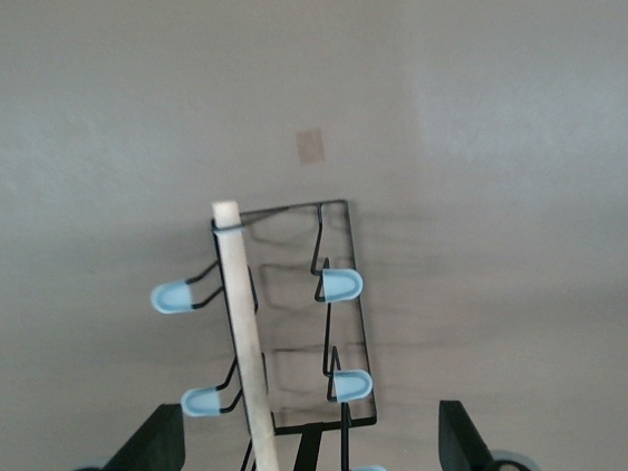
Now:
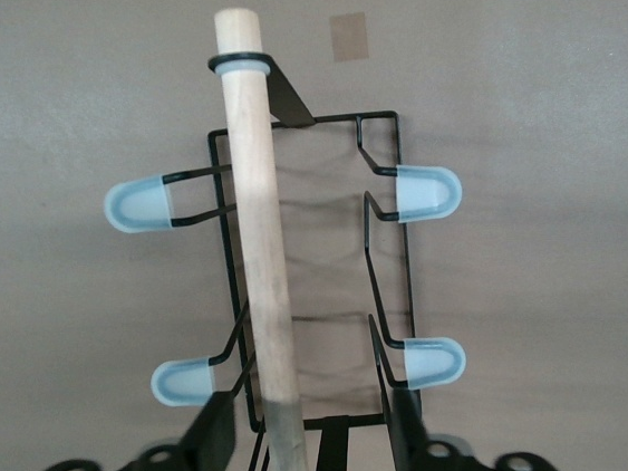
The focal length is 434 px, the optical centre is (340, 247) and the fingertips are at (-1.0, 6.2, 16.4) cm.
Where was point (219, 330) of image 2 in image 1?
[222, 360]
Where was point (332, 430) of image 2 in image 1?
[309, 434]
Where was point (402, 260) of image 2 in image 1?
[356, 304]
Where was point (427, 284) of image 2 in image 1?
[376, 321]
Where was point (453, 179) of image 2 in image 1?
[357, 276]
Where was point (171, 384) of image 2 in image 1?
[193, 403]
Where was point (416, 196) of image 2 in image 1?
[335, 287]
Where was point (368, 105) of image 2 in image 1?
[326, 193]
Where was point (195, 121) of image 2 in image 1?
[203, 209]
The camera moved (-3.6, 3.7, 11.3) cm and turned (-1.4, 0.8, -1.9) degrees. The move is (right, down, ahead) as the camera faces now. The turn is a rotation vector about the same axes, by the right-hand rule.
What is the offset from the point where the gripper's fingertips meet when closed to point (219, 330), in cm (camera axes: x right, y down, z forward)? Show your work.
Match in image 1: (222, 360)
Lens distortion: small
Without the rotation = (222, 360) rotated by (1.4, -0.8, 1.9) degrees = (213, 345)
Shift in y = 345 - 330 = 15 px
Pixels from centre = 345 - 247 = 98 px
Depth = (focal length × move down - pixels from centre × move ahead) / shift = (434 × 3.7 - 98 × 11.3) / 15 = (1605.8 - 1107.4) / 15 = 498.4 / 15 = 33.2 cm
Right of the camera = (x - centre x) × depth / focal length = (219 - 340) × 33.2 / 434 = -9.3 cm
Down from the camera = (y - centre y) × depth / focal length = (330 - 247) × 33.2 / 434 = 6.3 cm
Offset = (right, down, depth) - fingertips = (-9.3, 6.3, 33.2) - (-1.0, 6.2, 16.4) = (-8.3, 0.1, 16.8) cm
Is that point where the fingertips would close? no
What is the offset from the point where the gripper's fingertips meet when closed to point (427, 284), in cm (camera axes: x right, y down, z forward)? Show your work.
Match in image 1: (376, 321)
Lens distortion: small
Without the rotation = (376, 321) rotated by (1.4, -0.8, 1.9) degrees = (367, 311)
Shift in x = 367 - 427 = -60 px
Pixels from centre = 367 - 340 = 27 px
Depth = (focal length × move right - pixels from centre × move ahead) / shift = (434 × (-3.6) - 27 × 11.3) / (-60) = (-1562.4 - 305.1) / (-60) = -1867.5 / (-60) = 31.1 cm
Right of the camera = (x - centre x) × depth / focal length = (427 - 340) × 31.1 / 434 = 6.2 cm
Down from the camera = (y - centre y) × depth / focal length = (284 - 247) × 31.1 / 434 = 2.7 cm
Offset = (right, down, depth) - fingertips = (6.2, 2.7, 31.1) - (-1.0, 6.2, 16.4) = (7.2, -3.5, 14.7) cm
Is that point where the fingertips would close? no
